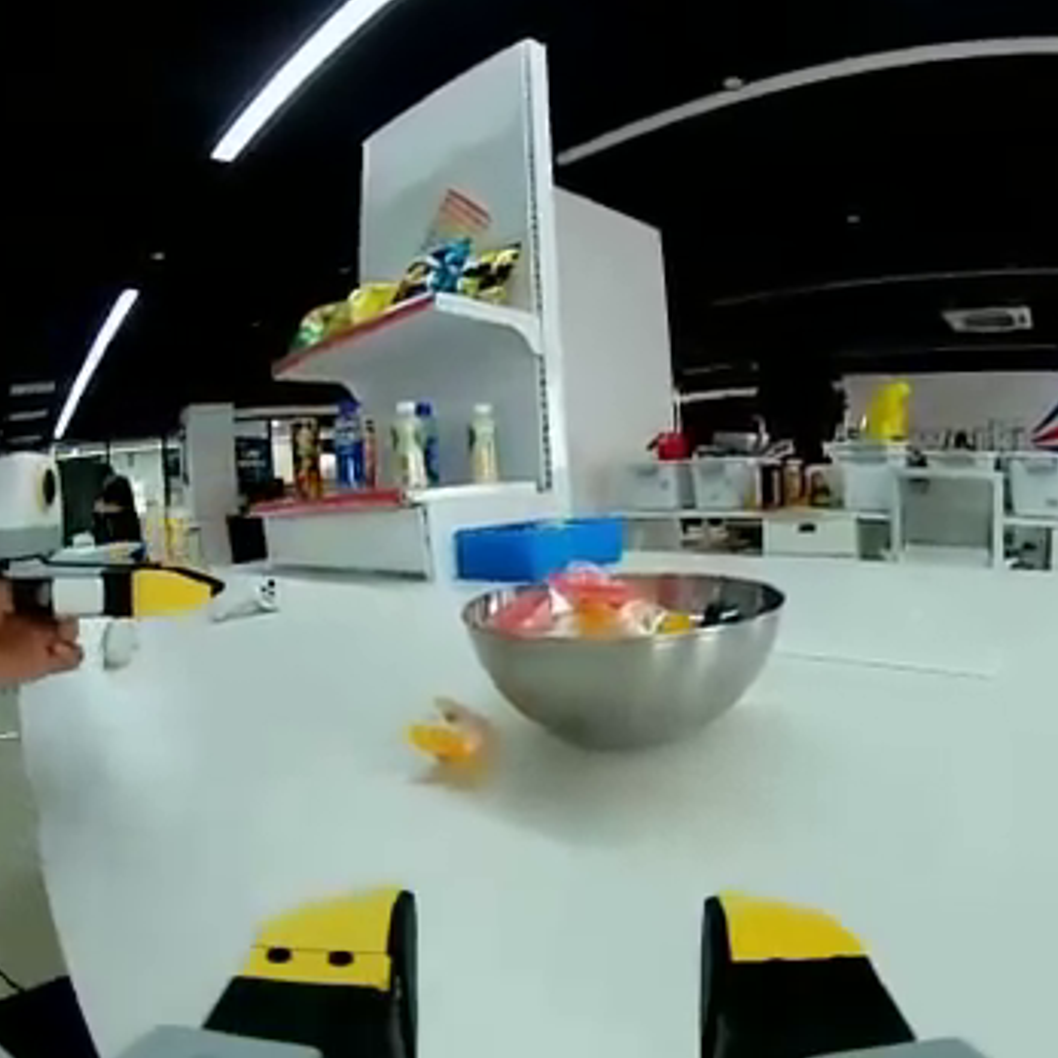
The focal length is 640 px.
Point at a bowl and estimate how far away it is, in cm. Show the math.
Location: (626, 690)
Opposite edges: (493, 678), (771, 644)
Size in pixels = √((771 − 493)² + (678 − 644)²) = 280 px
True size ≈ 15.4 cm
Depth = focal length × true size / size in pixels = 640 × 15.4 / 280 = 35.2 cm
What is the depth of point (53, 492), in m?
0.30
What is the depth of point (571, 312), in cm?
309.4
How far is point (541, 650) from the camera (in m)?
0.32
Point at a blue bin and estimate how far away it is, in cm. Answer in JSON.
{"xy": [525, 553], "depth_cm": 106.0}
